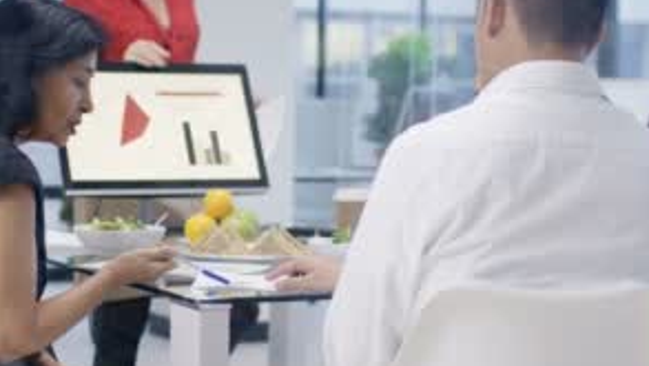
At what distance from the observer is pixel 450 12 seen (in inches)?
241

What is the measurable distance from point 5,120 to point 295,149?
162 inches

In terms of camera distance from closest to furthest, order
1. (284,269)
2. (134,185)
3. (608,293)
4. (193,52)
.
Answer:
(608,293) → (284,269) → (134,185) → (193,52)

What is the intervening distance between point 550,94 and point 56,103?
2.92ft

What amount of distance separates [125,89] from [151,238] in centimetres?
48

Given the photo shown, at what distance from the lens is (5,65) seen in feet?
8.00

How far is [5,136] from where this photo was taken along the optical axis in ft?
7.99

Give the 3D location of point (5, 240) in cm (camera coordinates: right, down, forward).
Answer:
(-46, 8, 230)

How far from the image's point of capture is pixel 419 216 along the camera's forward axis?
1915mm

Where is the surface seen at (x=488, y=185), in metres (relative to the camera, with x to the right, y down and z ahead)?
(0.19, 0.00, 1.89)

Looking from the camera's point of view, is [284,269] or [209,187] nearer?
[284,269]

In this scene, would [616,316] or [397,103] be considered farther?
[397,103]

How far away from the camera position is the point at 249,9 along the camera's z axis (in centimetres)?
642

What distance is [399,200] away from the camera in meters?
1.92

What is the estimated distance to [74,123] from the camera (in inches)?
101

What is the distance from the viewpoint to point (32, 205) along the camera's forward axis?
7.65 feet

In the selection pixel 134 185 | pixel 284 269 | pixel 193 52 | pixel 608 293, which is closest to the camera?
pixel 608 293

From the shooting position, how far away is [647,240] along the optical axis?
1.98 metres

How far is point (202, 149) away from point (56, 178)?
0.41m

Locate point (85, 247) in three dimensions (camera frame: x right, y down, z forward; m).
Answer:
(-0.47, 0.13, 3.12)

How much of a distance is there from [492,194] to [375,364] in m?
0.27

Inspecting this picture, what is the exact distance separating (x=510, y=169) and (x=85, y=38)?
0.89 meters
